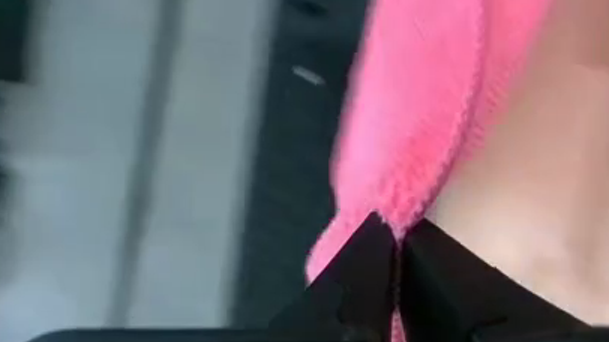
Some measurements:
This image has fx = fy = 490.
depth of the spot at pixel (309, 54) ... 0.7 m
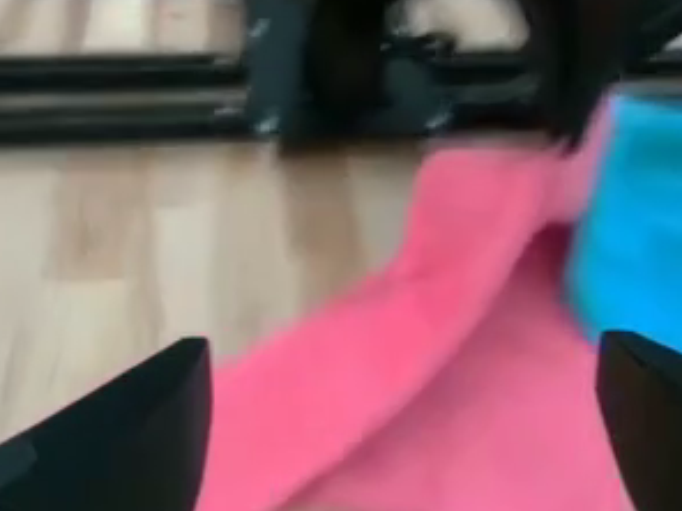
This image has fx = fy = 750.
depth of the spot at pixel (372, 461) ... 0.3 m
